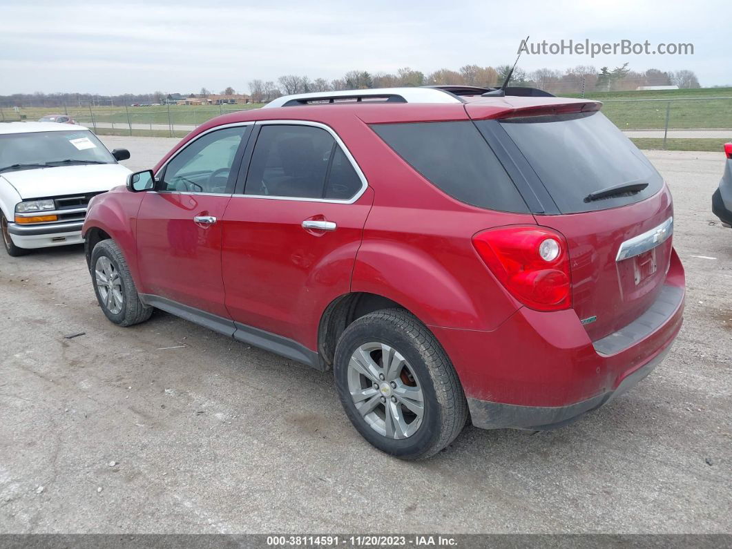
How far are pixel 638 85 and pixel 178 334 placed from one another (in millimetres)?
39096

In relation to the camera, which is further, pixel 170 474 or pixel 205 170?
pixel 205 170

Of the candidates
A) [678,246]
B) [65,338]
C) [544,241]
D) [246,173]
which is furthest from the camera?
[678,246]

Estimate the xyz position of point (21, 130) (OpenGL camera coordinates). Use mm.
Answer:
(-5086, 2132, -9086)

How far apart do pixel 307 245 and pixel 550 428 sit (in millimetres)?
1600

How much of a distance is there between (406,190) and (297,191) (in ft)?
2.70

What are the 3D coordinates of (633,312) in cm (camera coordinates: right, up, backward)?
(134, -19, -309)

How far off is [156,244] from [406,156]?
7.90 ft

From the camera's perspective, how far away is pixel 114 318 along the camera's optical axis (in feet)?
17.9

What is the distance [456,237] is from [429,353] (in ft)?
1.90

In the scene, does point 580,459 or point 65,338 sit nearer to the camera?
point 580,459

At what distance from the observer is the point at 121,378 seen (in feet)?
14.5

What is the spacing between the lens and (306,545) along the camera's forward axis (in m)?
2.70

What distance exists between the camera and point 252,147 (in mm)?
3978

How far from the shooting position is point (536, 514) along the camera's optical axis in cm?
282

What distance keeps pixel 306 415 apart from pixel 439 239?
1569 millimetres

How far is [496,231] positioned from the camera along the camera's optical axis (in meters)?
2.71

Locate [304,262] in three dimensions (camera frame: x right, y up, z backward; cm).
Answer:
(-35, 7, -350)

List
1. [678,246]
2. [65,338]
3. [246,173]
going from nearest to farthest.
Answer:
[246,173] < [65,338] < [678,246]

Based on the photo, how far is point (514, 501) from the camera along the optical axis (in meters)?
2.92

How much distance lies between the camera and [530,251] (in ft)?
8.64

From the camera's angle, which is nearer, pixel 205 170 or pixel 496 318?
pixel 496 318

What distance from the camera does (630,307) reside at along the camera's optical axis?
9.98ft
